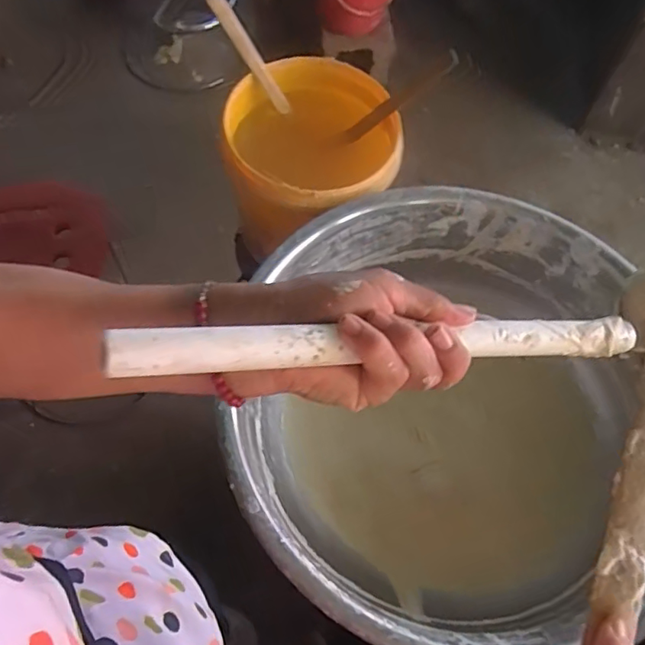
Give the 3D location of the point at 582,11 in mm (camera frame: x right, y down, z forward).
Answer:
(919, -1098, 2020)

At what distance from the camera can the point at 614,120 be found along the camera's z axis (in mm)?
1681

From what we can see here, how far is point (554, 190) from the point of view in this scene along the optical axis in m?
1.847

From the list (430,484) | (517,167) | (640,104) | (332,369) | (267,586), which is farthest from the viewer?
(517,167)

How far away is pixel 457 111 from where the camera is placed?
1750 mm

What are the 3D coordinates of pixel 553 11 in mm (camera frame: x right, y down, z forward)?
(817, -1102, 2023)

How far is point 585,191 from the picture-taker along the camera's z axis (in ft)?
5.991

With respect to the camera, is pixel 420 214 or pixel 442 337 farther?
pixel 420 214

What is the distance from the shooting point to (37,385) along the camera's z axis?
0.294 m

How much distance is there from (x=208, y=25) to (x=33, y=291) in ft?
5.510

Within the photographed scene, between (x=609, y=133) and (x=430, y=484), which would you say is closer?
(x=430, y=484)

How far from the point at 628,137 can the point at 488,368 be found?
127.9 centimetres

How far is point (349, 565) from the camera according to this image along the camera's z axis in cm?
68.1

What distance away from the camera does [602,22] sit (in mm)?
2014

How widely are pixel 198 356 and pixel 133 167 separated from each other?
183.9 cm

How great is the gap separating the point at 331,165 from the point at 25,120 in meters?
1.192

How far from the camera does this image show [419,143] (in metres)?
1.804

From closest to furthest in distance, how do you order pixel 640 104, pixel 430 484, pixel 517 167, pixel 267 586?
pixel 430 484, pixel 267 586, pixel 640 104, pixel 517 167

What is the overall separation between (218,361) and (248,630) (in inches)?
41.57

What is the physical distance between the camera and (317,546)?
2.234 ft

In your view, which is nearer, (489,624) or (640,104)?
(489,624)

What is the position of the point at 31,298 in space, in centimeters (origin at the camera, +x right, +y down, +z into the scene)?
(-15.1, -1.2, 28.3)

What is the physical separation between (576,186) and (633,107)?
0.268 metres
